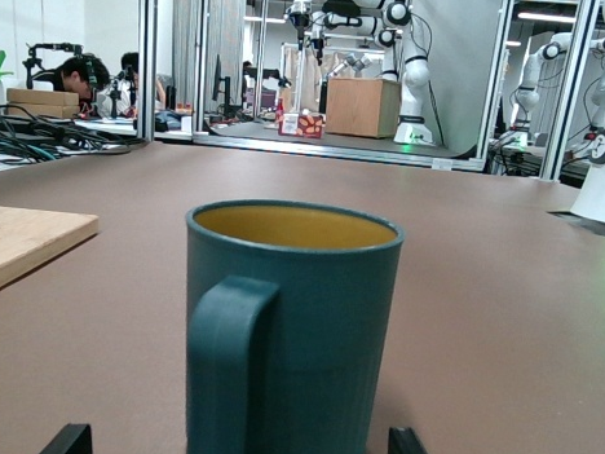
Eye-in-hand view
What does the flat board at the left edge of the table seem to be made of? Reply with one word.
Wood
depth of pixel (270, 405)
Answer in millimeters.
approx. 162 mm
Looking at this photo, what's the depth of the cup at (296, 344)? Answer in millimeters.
approx. 156 mm
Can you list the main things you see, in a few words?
Mug, table, robot arms, boxes, cables, people.
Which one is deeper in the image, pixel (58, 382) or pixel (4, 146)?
pixel (4, 146)
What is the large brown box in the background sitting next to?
It is next to a white robot arm.
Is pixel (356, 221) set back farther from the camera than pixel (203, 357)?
yes
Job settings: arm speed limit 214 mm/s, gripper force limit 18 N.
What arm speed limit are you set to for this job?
My arm speed limit is 214 mm/s.
